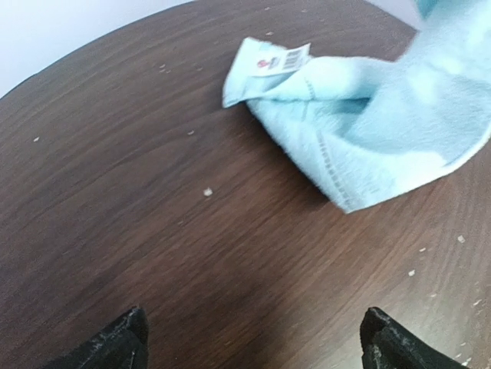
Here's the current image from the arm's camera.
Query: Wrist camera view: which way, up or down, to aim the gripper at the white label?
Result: up
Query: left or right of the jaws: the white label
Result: right
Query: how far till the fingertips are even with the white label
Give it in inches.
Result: 6.7
